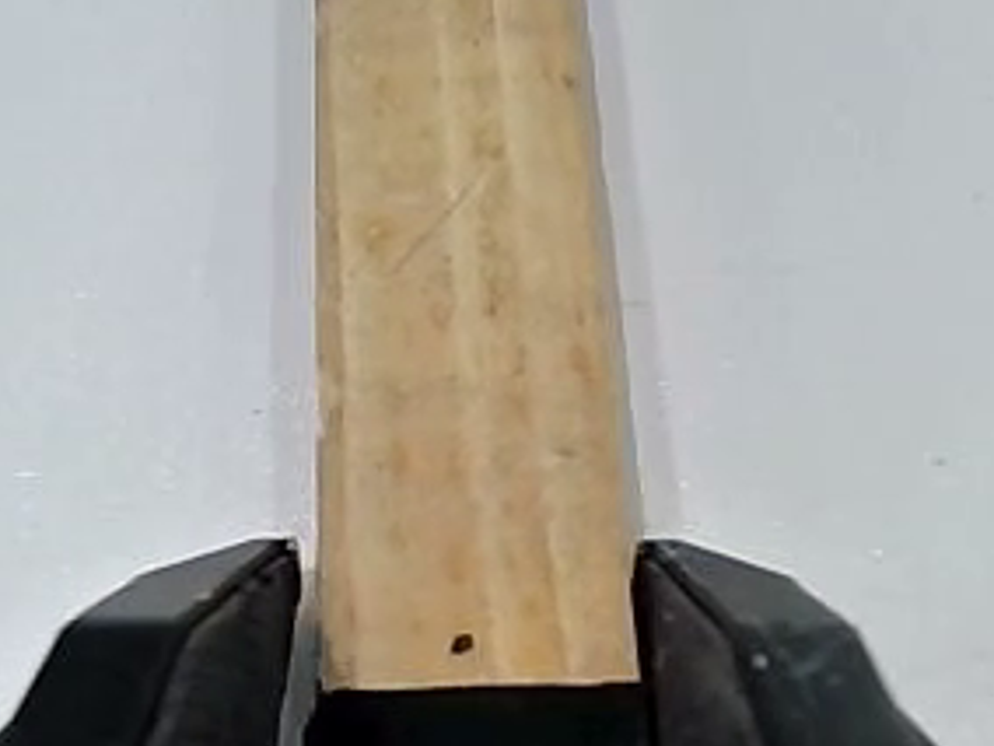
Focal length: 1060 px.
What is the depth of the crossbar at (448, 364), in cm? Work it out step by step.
True size ≈ 2.9 cm
Edge pixels: (316, 364), (621, 364)
Apparent size = 621 - 316 = 305 px
Depth = focal length × true size / apparent size = 1060 × 2.9 / 305 = 10.1 cm
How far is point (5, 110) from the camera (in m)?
0.122
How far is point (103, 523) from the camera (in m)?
0.109
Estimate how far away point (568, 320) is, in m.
0.101
